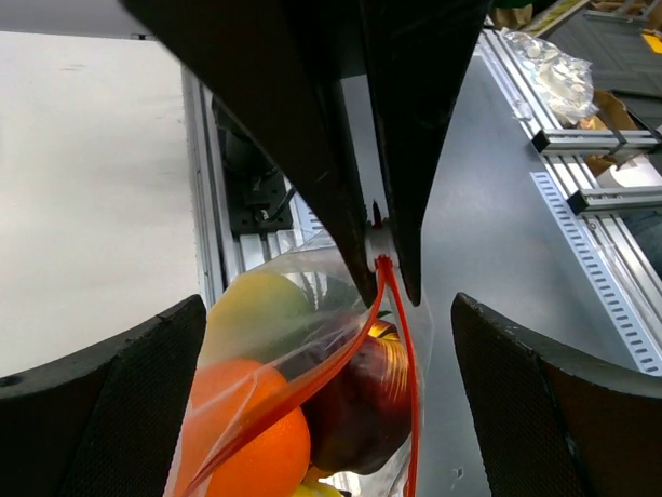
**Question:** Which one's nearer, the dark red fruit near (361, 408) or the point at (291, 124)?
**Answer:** point at (291, 124)

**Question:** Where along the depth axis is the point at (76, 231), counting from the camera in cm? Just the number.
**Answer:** 42.8

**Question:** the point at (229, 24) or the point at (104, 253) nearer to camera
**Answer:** point at (229, 24)

